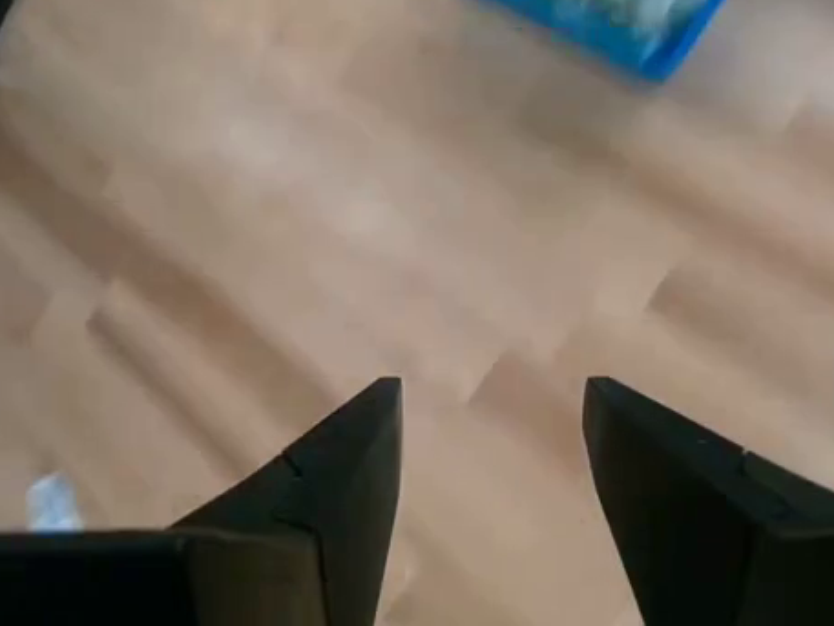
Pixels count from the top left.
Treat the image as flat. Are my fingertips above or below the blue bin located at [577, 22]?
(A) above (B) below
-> B
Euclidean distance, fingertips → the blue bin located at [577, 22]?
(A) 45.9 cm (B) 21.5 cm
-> B
